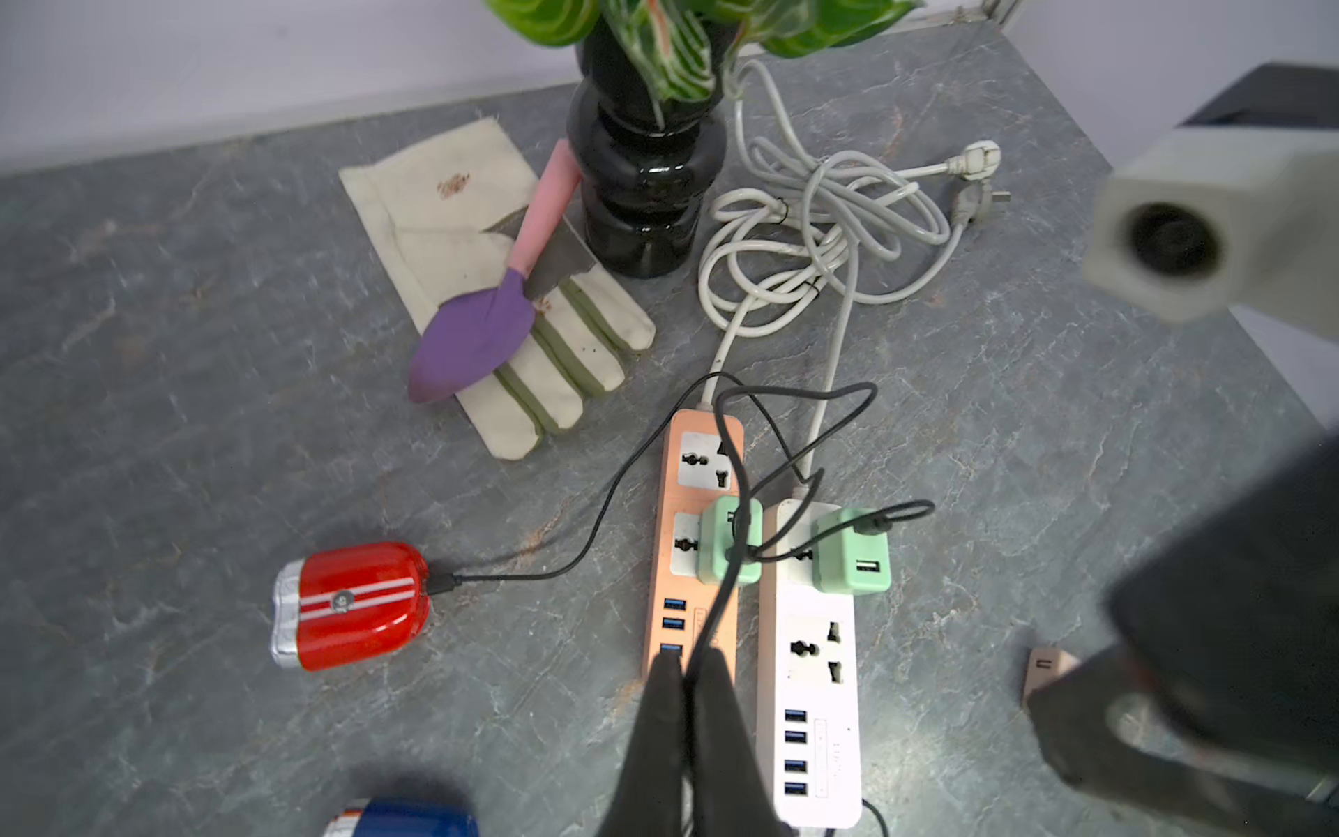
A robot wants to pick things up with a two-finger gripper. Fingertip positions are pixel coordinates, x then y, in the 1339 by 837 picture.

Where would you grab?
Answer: [[403, 524], [405, 670]]

